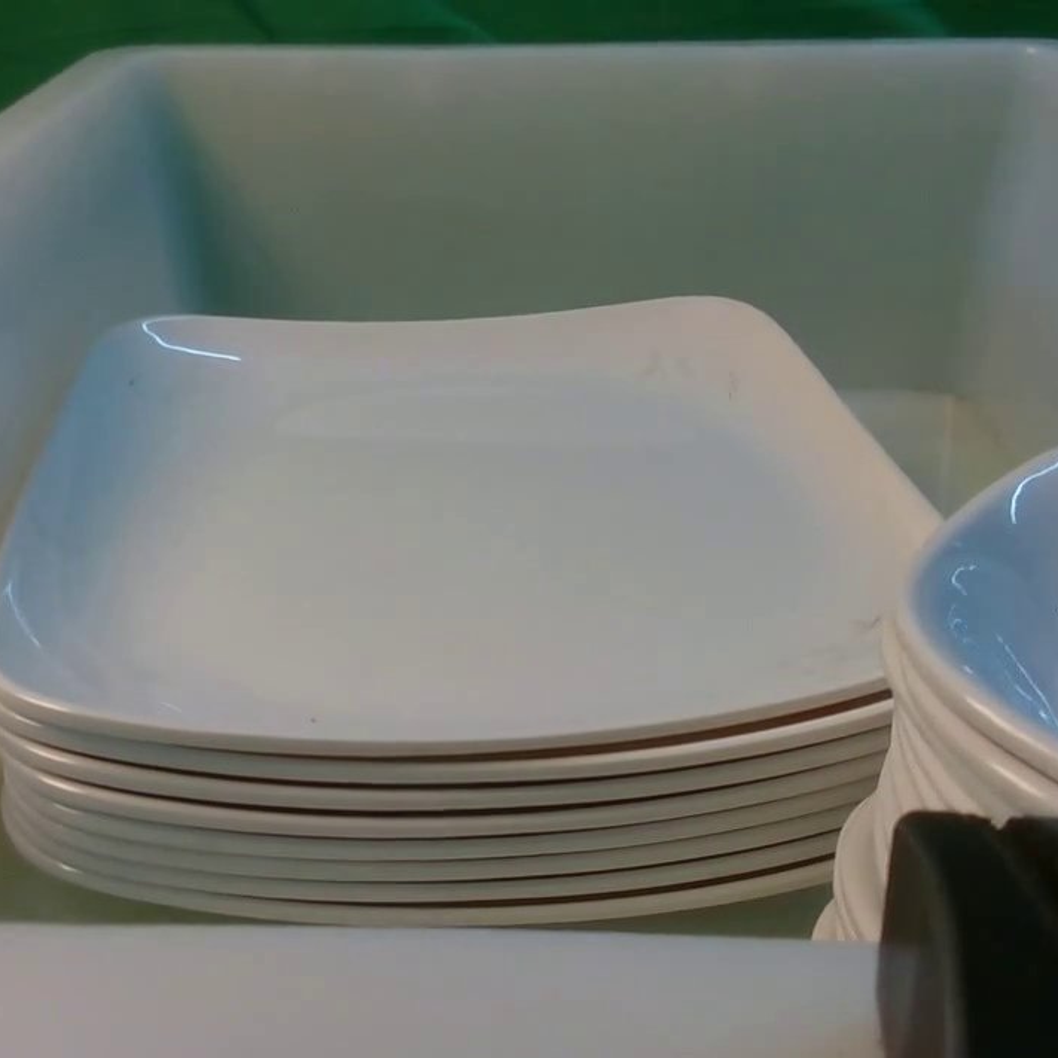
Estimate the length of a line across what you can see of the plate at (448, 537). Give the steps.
Real size ≈ 24.0 cm
Opposite edges: (4, 548), (931, 513)
Apparent size = √((931 − 4)² + (548 − 513)²) = 928 px
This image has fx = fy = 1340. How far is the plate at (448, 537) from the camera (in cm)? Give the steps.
Depth = focal length × real size / apparent size = 1340 × 24.0 / 928 = 34.7 cm
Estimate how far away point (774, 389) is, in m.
0.430
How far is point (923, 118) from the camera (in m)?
0.514
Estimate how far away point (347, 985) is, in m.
0.120
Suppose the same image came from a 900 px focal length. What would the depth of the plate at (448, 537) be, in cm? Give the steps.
Depth = focal length × real size / apparent size = 900 × 24.0 / 928 = 23.3 cm
